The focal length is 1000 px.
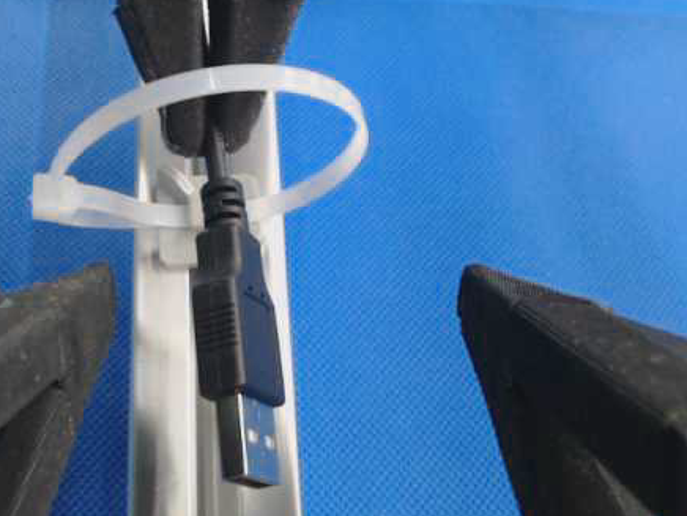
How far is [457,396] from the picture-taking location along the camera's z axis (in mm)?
217

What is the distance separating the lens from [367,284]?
0.23 metres

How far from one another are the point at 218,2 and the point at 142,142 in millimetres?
40

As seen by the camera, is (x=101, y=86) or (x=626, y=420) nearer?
(x=626, y=420)

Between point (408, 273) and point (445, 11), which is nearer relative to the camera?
point (408, 273)

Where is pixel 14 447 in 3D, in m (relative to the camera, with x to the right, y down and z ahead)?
(-0.041, 0.024, 0.123)

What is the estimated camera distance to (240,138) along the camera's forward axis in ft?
0.59

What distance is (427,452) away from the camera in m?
0.21

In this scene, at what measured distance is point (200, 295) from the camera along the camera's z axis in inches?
6.04

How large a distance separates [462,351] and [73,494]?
88mm

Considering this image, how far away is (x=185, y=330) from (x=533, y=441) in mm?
73

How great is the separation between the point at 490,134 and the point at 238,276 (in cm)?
11.9

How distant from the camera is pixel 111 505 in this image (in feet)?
0.62

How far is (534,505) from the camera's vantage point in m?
0.13

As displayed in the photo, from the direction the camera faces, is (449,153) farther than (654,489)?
Yes

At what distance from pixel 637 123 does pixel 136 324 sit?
150mm

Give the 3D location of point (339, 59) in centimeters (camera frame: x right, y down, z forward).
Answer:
(-0.1, -5.1, 26.0)

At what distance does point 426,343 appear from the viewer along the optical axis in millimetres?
222

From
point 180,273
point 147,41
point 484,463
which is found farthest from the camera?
point 484,463

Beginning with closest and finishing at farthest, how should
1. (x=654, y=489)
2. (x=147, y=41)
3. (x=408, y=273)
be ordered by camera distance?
(x=654, y=489) → (x=147, y=41) → (x=408, y=273)

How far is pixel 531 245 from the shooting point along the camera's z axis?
0.24 meters

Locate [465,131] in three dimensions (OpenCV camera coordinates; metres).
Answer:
(0.031, -0.032, 0.255)

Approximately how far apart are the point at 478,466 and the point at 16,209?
115 millimetres
